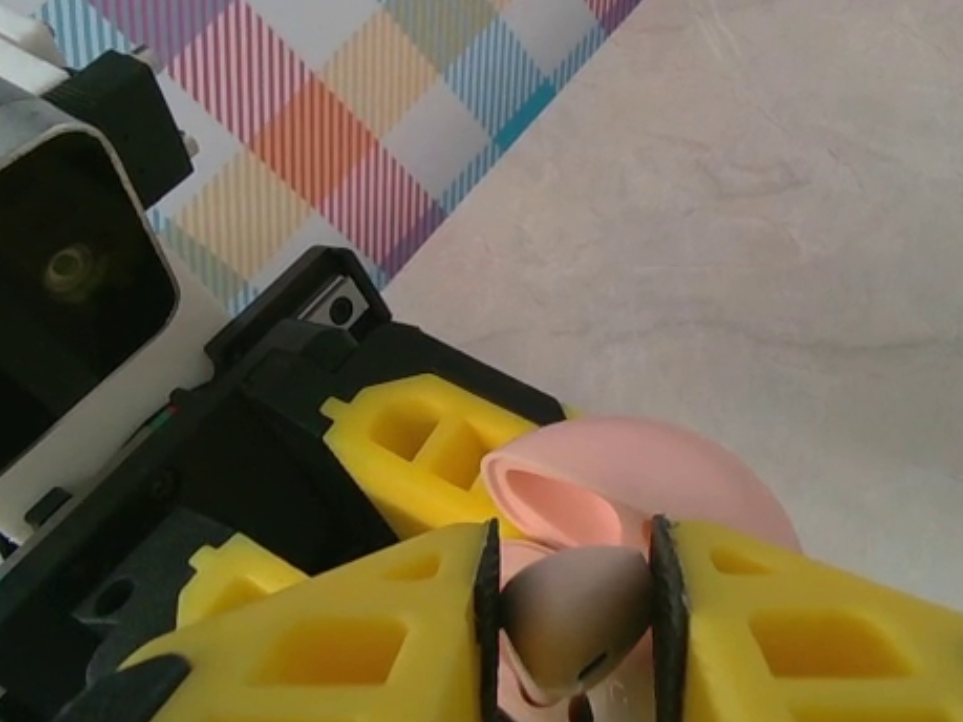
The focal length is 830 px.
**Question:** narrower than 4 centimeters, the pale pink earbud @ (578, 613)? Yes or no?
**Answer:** yes

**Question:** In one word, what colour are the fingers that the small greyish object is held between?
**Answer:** Yellow

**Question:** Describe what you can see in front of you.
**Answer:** My yellow fingers are pinching a small, smooth, greyish earbud-like object just in front of a rounded pink item. Another black gripper with yellow fingers is beside the pink item, and a dark-faced device in a pale metal housing is at the left. The background is a pale, faintly veined surface next to a colourful checked pattern.

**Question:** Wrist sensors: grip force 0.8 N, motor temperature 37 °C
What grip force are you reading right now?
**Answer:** My grip force reads 0.8 N.

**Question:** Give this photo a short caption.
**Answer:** Gripper pinching a small earbud

